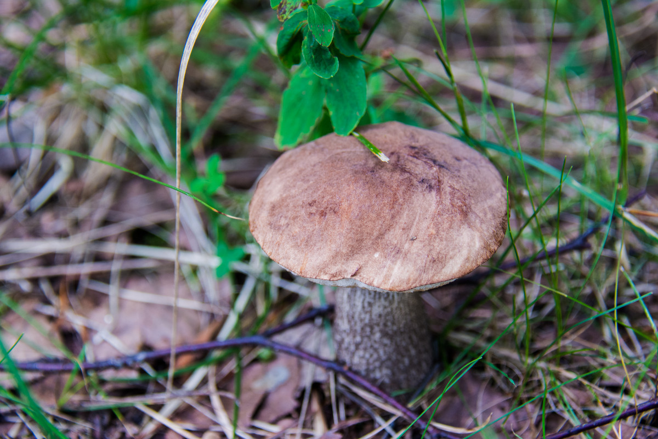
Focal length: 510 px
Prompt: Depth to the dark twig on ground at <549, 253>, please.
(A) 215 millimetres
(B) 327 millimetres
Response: (A)

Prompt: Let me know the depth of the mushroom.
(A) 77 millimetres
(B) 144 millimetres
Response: (B)

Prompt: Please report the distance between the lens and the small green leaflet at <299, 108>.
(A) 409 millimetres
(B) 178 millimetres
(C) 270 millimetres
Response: (B)

